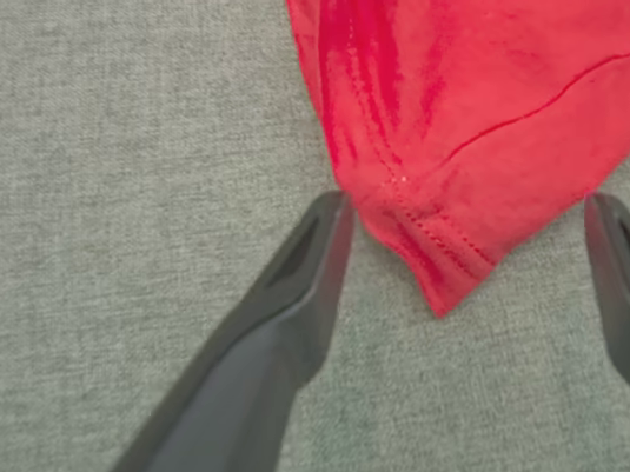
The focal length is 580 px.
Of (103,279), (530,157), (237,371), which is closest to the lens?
(237,371)

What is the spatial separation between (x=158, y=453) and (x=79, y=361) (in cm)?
7.9

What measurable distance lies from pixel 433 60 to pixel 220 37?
0.197 ft

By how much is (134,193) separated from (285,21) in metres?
0.062

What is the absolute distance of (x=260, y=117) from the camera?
0.154 m

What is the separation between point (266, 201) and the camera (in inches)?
5.79

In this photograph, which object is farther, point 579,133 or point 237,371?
point 579,133

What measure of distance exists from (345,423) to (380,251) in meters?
0.039

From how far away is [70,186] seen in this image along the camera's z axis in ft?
0.502

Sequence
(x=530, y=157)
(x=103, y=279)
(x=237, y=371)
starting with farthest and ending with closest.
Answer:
(x=103, y=279), (x=530, y=157), (x=237, y=371)

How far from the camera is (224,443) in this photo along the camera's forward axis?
71 mm

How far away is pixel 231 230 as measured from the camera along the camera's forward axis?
146mm

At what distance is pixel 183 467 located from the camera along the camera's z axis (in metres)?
0.068

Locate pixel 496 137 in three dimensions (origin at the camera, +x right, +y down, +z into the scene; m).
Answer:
(0.042, -0.023, 0.127)

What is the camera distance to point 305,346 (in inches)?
3.40

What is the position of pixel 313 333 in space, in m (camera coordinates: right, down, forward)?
(0.000, 0.014, 0.087)

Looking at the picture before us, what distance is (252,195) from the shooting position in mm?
148

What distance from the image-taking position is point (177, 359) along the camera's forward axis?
0.139 meters

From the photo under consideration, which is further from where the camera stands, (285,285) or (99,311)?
(99,311)

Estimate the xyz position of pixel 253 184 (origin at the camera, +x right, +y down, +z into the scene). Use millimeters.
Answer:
(-14, -13, 149)

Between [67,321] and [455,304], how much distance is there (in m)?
0.086

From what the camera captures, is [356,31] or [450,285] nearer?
[450,285]
